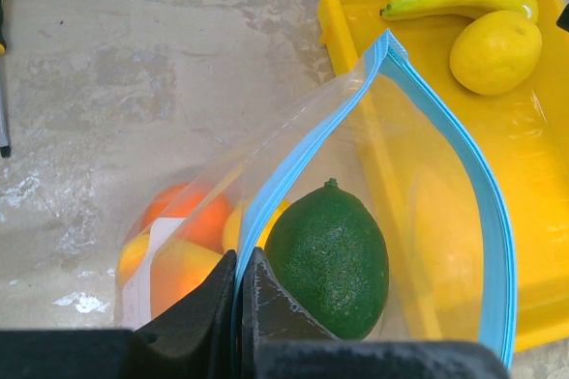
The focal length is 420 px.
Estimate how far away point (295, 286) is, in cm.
19.8
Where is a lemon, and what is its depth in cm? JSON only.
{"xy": [495, 48], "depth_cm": 37.8}
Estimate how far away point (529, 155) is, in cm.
42.6
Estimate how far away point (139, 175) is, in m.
0.367
